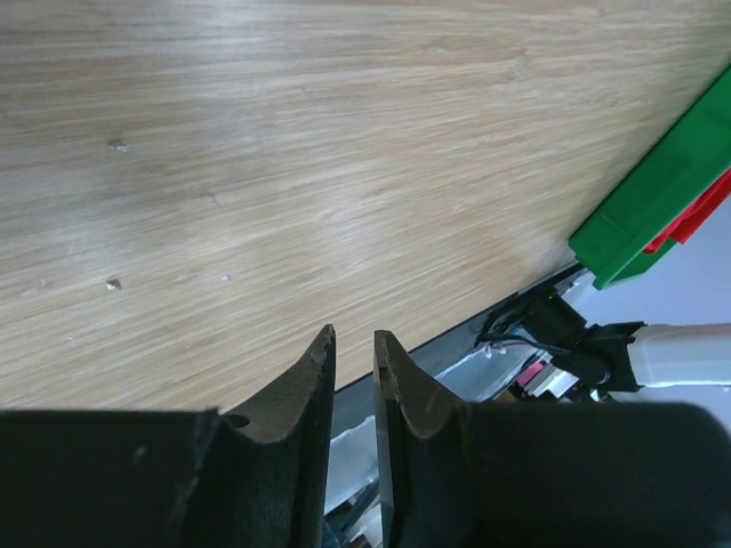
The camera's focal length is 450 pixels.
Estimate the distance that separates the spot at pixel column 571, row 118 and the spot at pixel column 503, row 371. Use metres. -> The estimated distance from the spot at pixel column 503, row 371 to the spot at pixel column 571, row 118 is 0.724m.
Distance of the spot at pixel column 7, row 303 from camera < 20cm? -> Yes
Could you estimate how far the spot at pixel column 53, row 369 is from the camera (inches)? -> The spot at pixel column 53, row 369 is at a depth of 6.5in.
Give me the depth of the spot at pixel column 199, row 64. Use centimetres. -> From the viewpoint of this photo, the spot at pixel column 199, row 64 is 12.0cm away.
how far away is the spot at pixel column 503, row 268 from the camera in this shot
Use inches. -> Measured from the camera, the spot at pixel column 503, row 268 is 16.7in away.
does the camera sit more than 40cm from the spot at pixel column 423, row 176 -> No
